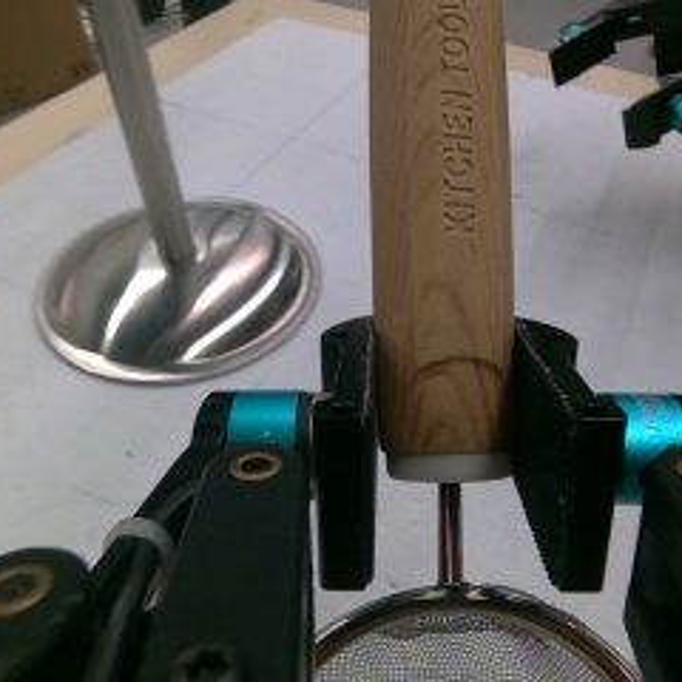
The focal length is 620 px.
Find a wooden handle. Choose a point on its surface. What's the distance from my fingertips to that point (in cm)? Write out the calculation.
Where the fingertips would meet: pixel (436, 382), depth ≈ 11.4 cm
Wooden handle: pixel (439, 98), depth ≈ 8.5 cm
Forward = object depth − fingertip depth = 8.5 − 11.4 = -2.9 cm
Right of the fingertips ≈ -0.2 cm
Down from the fingertips ≈ -4.1 cm
Distance = √(forward² + right² + down²) = √((-2.9)² + (-0.2)² + (-4.1)²) = 5.0 cm
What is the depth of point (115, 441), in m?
0.265
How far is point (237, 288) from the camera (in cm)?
32.4
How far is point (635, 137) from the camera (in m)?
0.296
